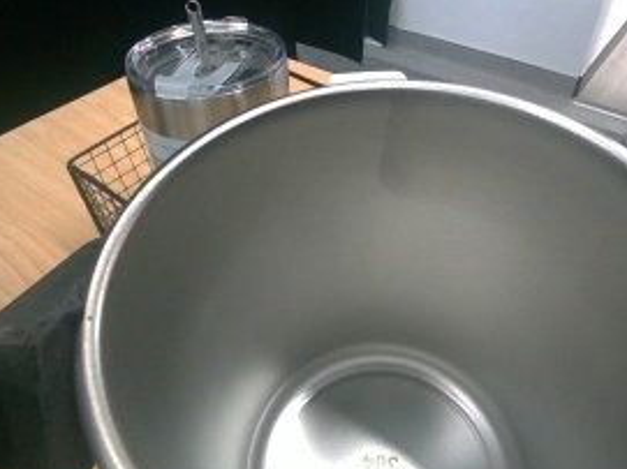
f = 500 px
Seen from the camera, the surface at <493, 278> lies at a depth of 9.6 centimetres.
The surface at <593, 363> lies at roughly 8.3 centimetres from the camera.
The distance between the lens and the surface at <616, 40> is 192.0 centimetres.
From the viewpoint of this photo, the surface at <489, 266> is 9.6 centimetres away.
